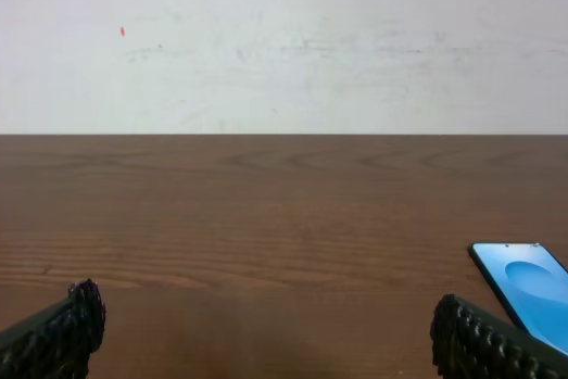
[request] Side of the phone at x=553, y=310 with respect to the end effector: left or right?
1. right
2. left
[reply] 1. right
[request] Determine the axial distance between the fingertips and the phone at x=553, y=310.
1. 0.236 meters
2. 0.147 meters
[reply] 2. 0.147 meters
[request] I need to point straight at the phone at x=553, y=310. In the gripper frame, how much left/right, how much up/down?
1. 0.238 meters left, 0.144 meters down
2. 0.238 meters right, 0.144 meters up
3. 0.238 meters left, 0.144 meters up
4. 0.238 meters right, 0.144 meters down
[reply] 4. 0.238 meters right, 0.144 meters down
